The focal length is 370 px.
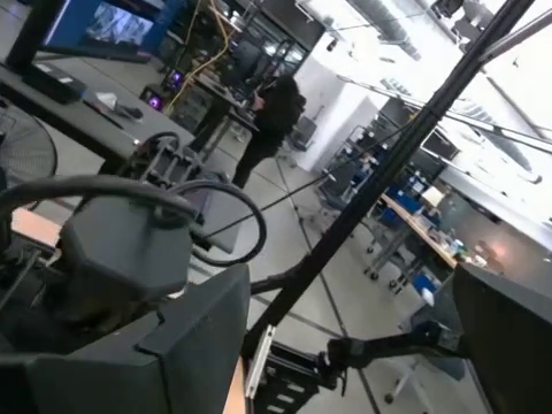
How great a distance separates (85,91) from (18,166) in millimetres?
933

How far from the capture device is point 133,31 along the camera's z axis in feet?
4.233

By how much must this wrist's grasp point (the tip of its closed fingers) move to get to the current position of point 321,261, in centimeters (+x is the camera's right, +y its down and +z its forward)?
(7.8, 9.8, 69.2)

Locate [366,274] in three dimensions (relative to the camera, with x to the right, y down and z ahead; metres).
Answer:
(1.211, 0.899, 4.870)

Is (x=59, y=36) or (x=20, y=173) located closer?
(x=59, y=36)

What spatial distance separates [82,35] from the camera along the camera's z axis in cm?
105.6

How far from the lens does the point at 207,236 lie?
1.121 m

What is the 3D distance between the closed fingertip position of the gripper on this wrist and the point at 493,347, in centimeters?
4.1

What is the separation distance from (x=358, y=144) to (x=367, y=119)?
0.384 metres

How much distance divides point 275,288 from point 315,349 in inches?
85.56

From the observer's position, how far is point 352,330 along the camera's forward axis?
11.051ft

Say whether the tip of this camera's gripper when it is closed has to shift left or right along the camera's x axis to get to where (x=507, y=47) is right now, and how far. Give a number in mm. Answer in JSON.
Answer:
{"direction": "right", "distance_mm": 403}

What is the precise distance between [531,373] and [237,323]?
66 millimetres

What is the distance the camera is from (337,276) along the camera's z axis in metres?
4.243

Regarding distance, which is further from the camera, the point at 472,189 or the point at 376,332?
the point at 472,189

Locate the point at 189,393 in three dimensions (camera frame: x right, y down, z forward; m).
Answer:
(-0.016, 0.035, 0.070)

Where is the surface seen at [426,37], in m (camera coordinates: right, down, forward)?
(1.683, -1.904, 4.014)

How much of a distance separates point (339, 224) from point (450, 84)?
13.81 inches

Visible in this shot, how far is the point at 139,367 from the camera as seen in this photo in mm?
55

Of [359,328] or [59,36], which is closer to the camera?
[59,36]

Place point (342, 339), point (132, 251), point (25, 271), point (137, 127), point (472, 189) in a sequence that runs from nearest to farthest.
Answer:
point (132, 251) → point (25, 271) → point (342, 339) → point (137, 127) → point (472, 189)

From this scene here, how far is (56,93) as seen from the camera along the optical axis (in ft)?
3.458

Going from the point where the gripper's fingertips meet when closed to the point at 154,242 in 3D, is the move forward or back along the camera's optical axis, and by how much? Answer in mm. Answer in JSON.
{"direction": "forward", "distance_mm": 114}

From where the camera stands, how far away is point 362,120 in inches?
208.69

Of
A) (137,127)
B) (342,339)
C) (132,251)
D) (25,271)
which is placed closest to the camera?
(132,251)

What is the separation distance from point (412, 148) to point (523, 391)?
2.309ft

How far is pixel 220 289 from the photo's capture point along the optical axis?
0.288 ft
